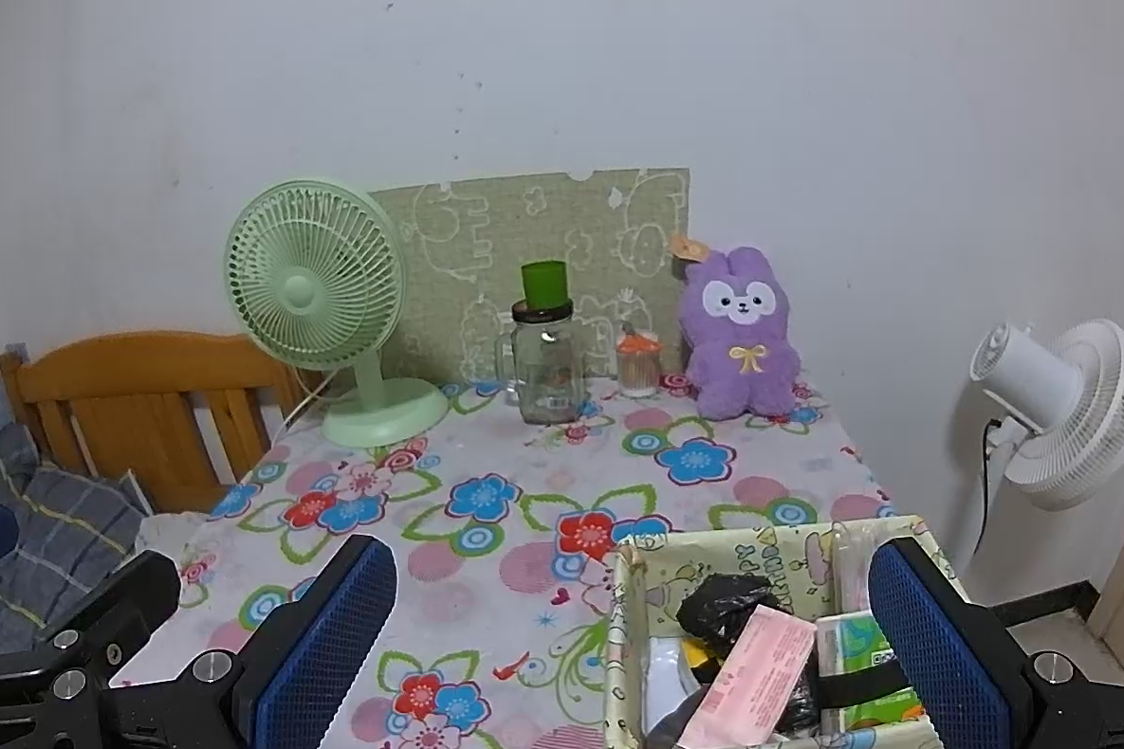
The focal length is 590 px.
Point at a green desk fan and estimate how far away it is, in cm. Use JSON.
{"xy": [311, 255], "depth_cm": 51.9}
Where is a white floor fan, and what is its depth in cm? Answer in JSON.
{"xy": [1075, 400], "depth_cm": 62.5}
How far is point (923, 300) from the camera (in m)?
0.786
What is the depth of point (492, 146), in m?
0.698
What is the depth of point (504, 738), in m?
0.306
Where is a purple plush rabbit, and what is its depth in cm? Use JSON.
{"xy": [732, 311], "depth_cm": 68.4}
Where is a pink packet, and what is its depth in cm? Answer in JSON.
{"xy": [743, 704], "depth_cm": 25.3}
